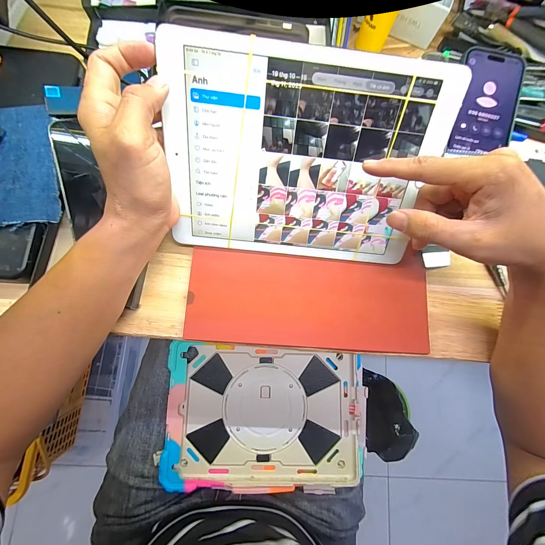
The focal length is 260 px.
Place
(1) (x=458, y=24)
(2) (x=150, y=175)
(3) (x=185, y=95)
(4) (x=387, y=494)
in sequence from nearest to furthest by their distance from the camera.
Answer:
(2) (x=150, y=175), (3) (x=185, y=95), (1) (x=458, y=24), (4) (x=387, y=494)

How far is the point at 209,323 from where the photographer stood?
26.0cm

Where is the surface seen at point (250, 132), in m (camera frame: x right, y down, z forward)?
(-0.019, -0.117, 0.216)

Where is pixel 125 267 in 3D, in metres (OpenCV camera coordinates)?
(-0.118, -0.004, 0.209)

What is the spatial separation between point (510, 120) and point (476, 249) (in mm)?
225

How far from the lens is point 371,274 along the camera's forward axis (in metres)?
0.28

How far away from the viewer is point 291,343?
261mm

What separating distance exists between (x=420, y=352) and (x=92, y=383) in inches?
33.49

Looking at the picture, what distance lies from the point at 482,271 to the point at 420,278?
7.6cm

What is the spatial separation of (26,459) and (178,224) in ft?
2.10

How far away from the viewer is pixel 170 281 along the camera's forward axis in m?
0.27

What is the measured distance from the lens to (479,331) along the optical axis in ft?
0.92

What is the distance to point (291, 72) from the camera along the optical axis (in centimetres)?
19.7

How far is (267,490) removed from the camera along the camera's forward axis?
328mm

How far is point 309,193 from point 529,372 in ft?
0.83

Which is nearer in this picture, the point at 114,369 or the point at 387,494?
the point at 114,369

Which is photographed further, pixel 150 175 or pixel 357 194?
pixel 357 194

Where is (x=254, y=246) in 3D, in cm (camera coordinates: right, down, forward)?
(-1.8, -2.7, 26.8)

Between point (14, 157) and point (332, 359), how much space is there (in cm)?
42.8

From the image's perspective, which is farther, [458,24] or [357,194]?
[458,24]

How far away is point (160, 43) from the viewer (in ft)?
0.61

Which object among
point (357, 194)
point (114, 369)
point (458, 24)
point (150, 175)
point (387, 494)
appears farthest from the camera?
point (387, 494)

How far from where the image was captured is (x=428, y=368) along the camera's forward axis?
963mm
